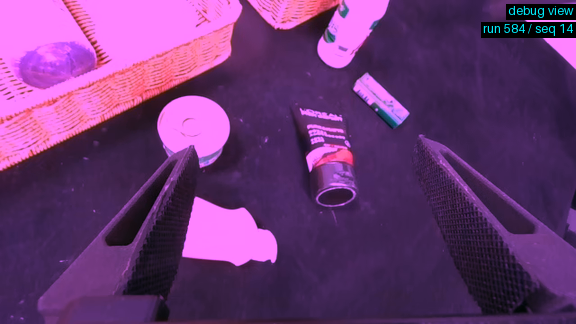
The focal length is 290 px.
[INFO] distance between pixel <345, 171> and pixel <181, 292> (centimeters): 18.7
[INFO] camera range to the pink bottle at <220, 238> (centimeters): 24.9
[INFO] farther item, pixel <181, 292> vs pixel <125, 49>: pixel <125, 49>
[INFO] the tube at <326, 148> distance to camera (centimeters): 30.6
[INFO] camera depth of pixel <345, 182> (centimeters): 28.5
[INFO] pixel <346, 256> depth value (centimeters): 30.2
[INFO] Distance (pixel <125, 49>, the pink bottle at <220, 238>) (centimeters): 21.7
